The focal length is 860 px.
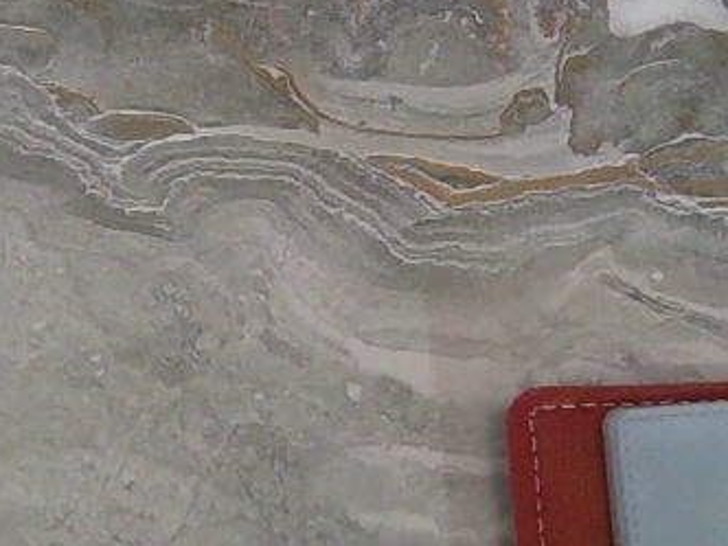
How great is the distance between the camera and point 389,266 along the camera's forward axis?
5.58 inches

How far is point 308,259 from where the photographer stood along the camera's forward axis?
0.462ft

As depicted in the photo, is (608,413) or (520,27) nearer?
(608,413)

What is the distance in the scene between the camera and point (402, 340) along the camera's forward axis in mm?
138

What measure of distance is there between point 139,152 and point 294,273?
0.110ft

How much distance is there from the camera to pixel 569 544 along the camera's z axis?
12.7 cm

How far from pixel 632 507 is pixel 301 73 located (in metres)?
0.088

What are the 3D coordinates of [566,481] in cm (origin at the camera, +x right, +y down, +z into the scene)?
(3.0, 3.1, 13.0)

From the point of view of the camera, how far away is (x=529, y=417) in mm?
132

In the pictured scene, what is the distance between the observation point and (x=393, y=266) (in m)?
0.142

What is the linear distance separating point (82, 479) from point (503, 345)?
6.9 cm

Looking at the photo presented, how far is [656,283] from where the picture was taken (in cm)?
14.5

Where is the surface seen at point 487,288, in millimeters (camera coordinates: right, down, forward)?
(20, 3, 142)

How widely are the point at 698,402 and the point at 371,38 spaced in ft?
0.264

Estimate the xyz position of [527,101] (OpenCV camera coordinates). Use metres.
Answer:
(0.027, -0.029, 0.152)

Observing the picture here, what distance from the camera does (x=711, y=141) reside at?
15.3cm

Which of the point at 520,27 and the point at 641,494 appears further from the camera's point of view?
the point at 520,27

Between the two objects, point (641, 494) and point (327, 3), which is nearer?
point (641, 494)

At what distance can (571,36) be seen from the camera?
157mm

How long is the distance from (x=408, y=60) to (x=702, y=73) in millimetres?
51

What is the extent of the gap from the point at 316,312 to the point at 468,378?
2.6 cm
